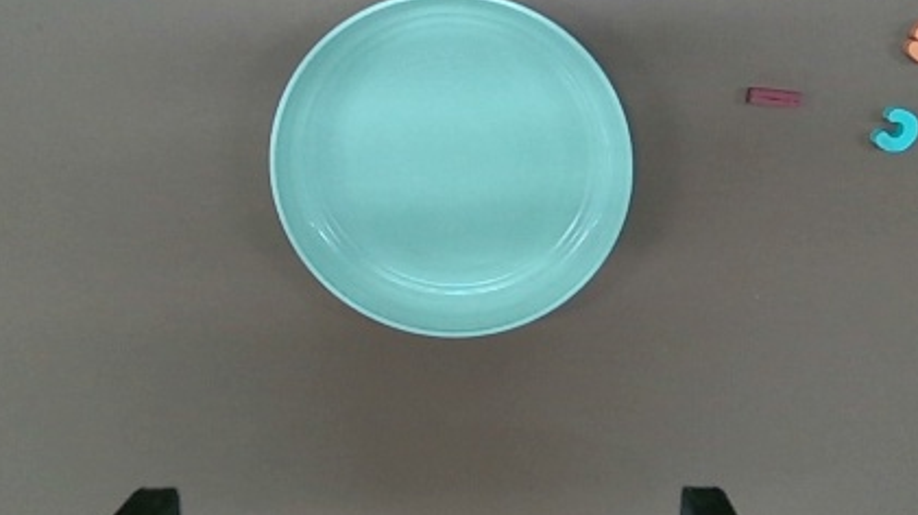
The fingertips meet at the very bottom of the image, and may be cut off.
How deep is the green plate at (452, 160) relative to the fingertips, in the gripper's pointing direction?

~320 mm

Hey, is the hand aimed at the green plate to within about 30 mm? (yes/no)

no

